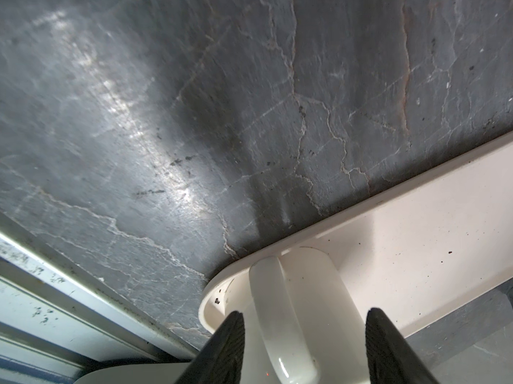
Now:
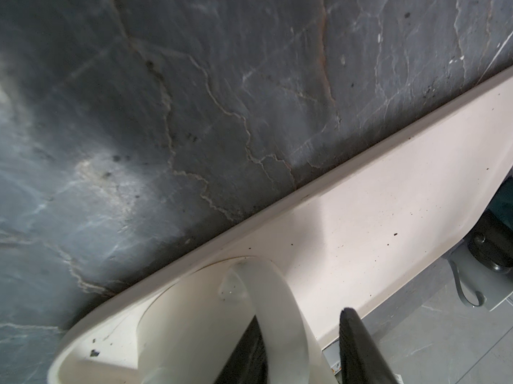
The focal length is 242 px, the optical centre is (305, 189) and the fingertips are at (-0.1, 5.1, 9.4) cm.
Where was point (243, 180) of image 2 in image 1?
[335, 185]
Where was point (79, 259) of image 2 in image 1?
[230, 227]
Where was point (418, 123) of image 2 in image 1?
[478, 150]
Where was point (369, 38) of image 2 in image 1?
[440, 85]
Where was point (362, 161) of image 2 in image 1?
[426, 178]
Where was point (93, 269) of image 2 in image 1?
[234, 236]
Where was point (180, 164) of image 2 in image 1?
[300, 170]
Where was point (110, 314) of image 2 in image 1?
[236, 271]
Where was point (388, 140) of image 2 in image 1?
[449, 162]
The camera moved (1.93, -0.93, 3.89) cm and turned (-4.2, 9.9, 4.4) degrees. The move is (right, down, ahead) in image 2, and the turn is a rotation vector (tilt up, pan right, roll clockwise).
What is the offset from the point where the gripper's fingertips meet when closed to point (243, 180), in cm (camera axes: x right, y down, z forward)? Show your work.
Same point in image 1: (335, 185)
Lens distortion: small
With the camera's turn undone = (335, 185) rotated by (4.2, -9.9, -4.4) degrees = (292, 167)
Parallax in x = 292 − 243 = 49 px
Pixels from centre = 292 − 305 = -13 px
Depth = (focal length × move right − pixels from centre × move ahead) / parallax = (242 × 1.93 − (-13) × 3.89) / 49 = (467.06 − (-50.57)) / 49 = 517.63 / 49 = 10.6 cm
Right of the camera = (x − centre x) × depth / focal length = (243 − 305) × 10.6 / 242 = -2.7 cm
Down from the camera = (y − centre y) × depth / focal length = (180 − 189) × 10.6 / 242 = -0.4 cm
Offset = (right, down, depth) − fingertips = (-2.7, -0.4, 10.6) − (-0.1, 5.1, 9.4) = (-2.6, -5.5, 1.2) cm
Would the fingertips close on that exact spot? no
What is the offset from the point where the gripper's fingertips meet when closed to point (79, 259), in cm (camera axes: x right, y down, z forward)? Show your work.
Same point in image 1: (230, 227)
Lens distortion: small
With the camera's turn undone = (230, 227) rotated by (4.2, -9.9, -4.4) degrees = (185, 219)
Parallax in x = 185 − 79 = 106 px
Pixels from centre = 185 − 305 = -120 px
Depth = (focal length × move right − pixels from centre × move ahead) / parallax = (242 × 1.93 − (-120) × 3.89) / 106 = (467.06 − (-466.8)) / 106 = 933.86 / 106 = 8.8 cm
Right of the camera ≈ -8.3 cm
Down from the camera ≈ 2.4 cm
Offset = (right, down, depth) − fingertips = (-8.3, 2.4, 8.8) − (-0.1, 5.1, 9.4) = (-8.2, -2.7, -0.6) cm
Would the fingertips close on that exact spot? no
